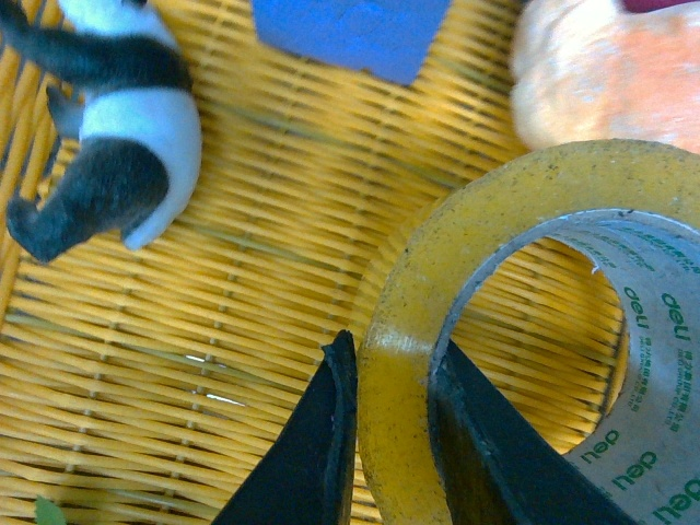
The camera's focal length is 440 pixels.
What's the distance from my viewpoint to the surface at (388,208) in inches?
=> 6.3
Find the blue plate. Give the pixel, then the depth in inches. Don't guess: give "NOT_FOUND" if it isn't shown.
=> NOT_FOUND
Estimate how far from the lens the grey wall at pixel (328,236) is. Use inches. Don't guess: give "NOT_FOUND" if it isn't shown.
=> NOT_FOUND
